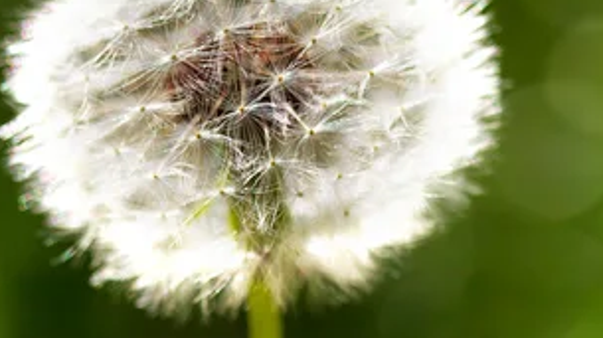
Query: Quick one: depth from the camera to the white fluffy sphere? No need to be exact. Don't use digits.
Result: seventeen centimetres
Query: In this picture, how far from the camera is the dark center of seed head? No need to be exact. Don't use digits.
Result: seventeen centimetres
